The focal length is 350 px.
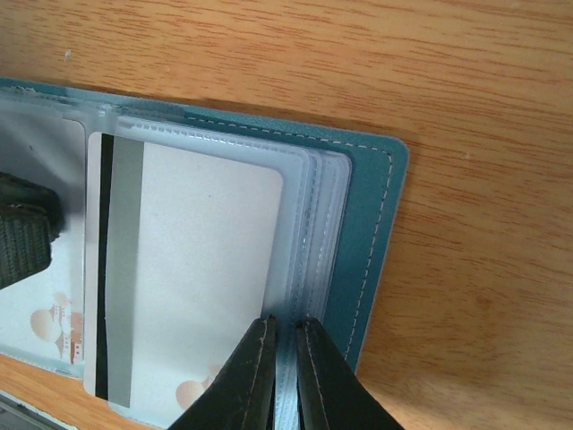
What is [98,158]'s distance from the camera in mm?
92

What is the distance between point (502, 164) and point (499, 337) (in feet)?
0.142

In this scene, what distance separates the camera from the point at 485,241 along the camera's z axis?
0.084m

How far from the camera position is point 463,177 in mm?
82

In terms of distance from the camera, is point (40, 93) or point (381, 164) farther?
point (40, 93)

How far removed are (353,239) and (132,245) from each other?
0.059 metres

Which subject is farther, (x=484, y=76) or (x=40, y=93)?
(x=40, y=93)

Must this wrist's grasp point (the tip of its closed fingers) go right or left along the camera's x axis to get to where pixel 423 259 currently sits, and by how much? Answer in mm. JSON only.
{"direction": "right", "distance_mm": 35}

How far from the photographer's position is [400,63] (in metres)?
0.081

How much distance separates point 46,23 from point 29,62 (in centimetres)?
1.4

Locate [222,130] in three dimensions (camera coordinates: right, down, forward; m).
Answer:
(-0.016, -0.021, 0.092)

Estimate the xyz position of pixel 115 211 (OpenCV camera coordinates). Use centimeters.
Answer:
(-4.6, 0.0, 9.5)

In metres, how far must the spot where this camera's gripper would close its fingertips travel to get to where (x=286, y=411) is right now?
0.024

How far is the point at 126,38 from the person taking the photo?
9.9cm

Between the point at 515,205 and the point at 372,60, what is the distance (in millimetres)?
47

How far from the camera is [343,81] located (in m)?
0.085

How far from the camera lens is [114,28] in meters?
0.099

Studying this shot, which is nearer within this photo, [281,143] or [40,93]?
[281,143]

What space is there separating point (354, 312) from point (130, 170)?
70 millimetres

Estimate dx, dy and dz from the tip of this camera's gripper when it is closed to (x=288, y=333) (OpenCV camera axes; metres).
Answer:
(0.001, -0.001, -0.001)

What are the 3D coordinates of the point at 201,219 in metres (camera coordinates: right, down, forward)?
(-0.021, 0.002, 0.090)

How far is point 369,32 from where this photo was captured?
81 millimetres

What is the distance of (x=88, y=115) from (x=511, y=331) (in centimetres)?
12.8

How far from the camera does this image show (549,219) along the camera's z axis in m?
0.079

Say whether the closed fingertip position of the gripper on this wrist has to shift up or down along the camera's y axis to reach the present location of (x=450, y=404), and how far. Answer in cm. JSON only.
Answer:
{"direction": "down", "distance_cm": 1.9}
